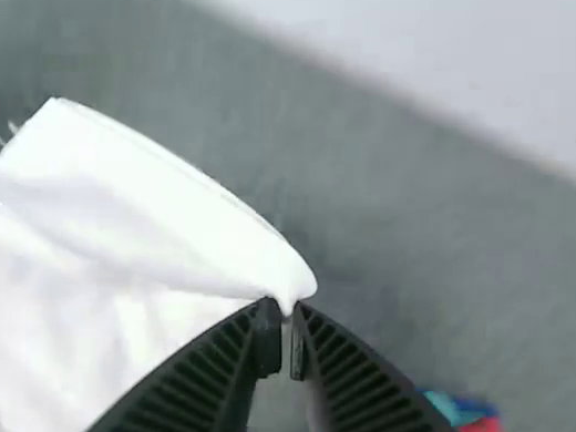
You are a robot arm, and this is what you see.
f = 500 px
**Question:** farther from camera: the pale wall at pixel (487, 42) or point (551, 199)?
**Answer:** That's point (551, 199).

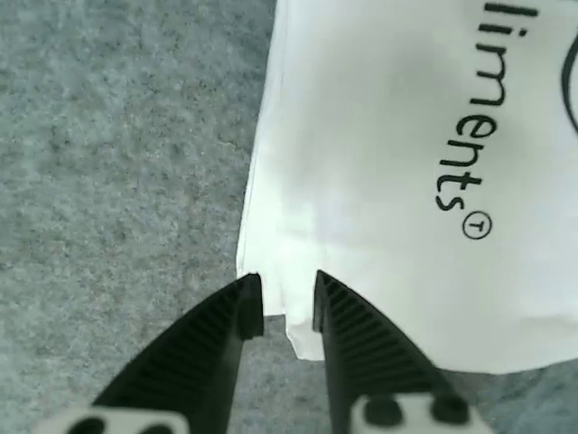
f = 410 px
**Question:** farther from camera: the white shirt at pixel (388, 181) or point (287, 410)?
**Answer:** That's point (287, 410).

